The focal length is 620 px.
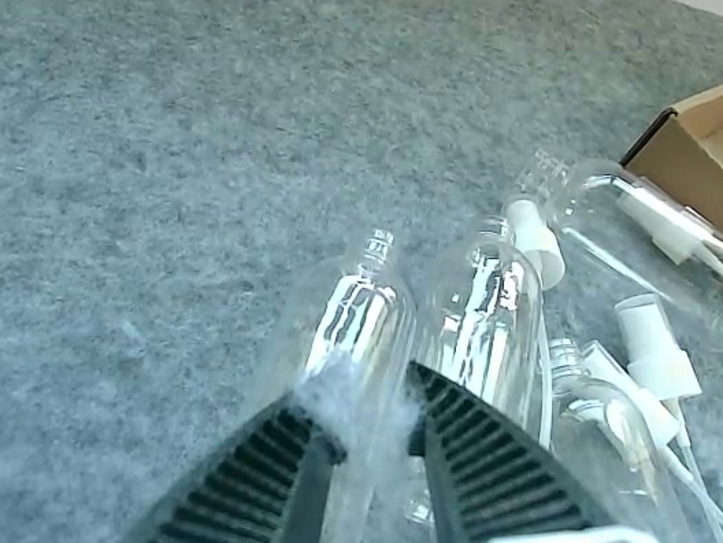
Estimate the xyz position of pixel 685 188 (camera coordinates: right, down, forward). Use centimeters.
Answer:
(15.2, -3.9, 28.7)

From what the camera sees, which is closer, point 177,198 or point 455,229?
point 177,198

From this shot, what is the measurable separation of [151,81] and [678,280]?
0.812 feet

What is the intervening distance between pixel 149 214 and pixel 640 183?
0.220 m

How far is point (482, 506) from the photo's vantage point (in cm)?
9.2

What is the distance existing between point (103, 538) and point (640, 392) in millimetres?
177

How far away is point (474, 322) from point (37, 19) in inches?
8.64

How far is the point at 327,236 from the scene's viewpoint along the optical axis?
240mm

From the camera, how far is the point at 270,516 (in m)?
0.093

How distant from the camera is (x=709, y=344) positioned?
0.264 meters

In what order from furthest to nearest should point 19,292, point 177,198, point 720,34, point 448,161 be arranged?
point 720,34
point 448,161
point 177,198
point 19,292

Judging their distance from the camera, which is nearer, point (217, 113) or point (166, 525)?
point (166, 525)

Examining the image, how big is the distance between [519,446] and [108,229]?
0.166 meters

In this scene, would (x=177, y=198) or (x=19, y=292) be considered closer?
(x=19, y=292)

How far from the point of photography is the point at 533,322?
0.641ft

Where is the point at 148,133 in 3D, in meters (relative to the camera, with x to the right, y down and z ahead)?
(-0.082, -0.053, 0.245)

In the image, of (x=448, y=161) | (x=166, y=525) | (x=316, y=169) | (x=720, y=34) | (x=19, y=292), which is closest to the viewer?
(x=166, y=525)

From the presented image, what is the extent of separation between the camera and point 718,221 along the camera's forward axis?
279mm

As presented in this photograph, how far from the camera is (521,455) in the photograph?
100mm

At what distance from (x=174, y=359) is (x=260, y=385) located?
2.8cm

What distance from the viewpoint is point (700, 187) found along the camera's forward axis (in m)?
0.281

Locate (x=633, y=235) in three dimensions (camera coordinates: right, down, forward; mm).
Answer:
(129, -17, 291)

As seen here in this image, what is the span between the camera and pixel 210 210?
23.2 centimetres
